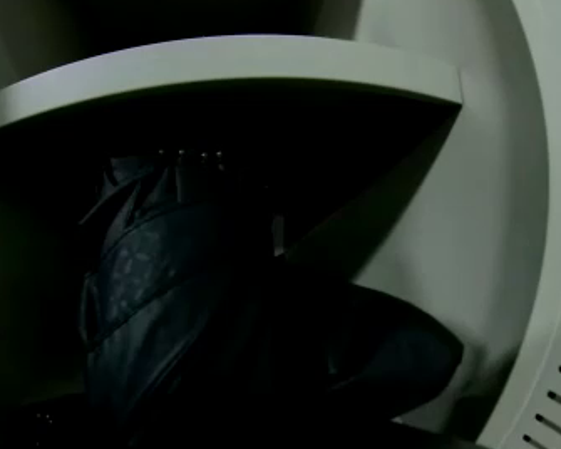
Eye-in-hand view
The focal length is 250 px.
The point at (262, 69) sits 102 millimeters from the camera.
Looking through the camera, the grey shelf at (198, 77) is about 95 millimeters away.
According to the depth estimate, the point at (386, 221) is 202 millimeters from the camera.
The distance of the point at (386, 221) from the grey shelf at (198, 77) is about 163 millimeters.
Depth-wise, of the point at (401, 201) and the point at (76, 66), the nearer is the point at (76, 66).
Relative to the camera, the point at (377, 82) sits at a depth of 116 millimeters.
